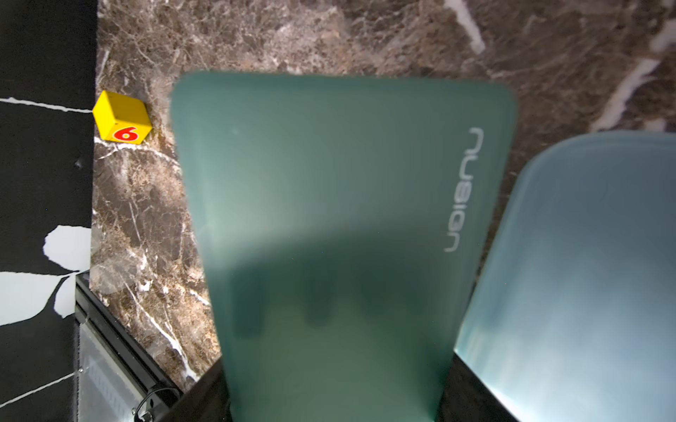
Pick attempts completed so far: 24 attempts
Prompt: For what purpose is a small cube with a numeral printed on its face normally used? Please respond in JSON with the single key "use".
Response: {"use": "playing or learning numbers"}

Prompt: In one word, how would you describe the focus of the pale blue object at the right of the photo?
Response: Blurry

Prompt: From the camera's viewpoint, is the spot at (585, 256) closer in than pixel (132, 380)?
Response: Yes.

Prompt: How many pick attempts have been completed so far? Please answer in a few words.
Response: 24 attempts

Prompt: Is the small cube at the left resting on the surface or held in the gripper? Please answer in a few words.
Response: Resting on the surface

